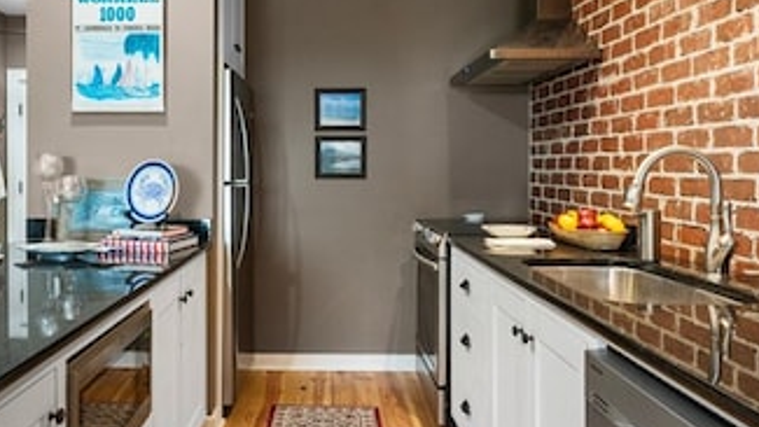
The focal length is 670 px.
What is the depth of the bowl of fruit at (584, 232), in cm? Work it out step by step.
Edge pixels: (549, 222), (629, 235)
True span ~ 30.8 cm
Apparent span = sqrt((629 - 549)**2 + (235 - 222)**2) = 81 px
Depth = focal length * true span / apparent span = 670 * 30.8 / 81 = 254.8 cm
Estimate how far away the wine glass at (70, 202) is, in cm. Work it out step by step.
Edge pixels: (67, 174), (67, 239)
True span ~ 29.1 cm
Apparent span = 239 - 174 = 65 px
Depth = focal length * true span / apparent span = 670 * 29.1 / 65 = 300.0 cm
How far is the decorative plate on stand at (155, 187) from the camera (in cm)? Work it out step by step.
Edge pixels: (151, 159), (151, 223)
True span ~ 27.9 cm
Apparent span = 223 - 159 = 64 px
Depth = focal length * true span / apparent span = 670 * 27.9 / 64 = 292.1 cm
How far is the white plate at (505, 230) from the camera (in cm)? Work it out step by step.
Edge pixels: (481, 230), (537, 230)
True span ~ 24.8 cm
Apparent span = 537 - 481 = 56 px
Depth = focal length * true span / apparent span = 670 * 24.8 / 56 = 296.7 cm
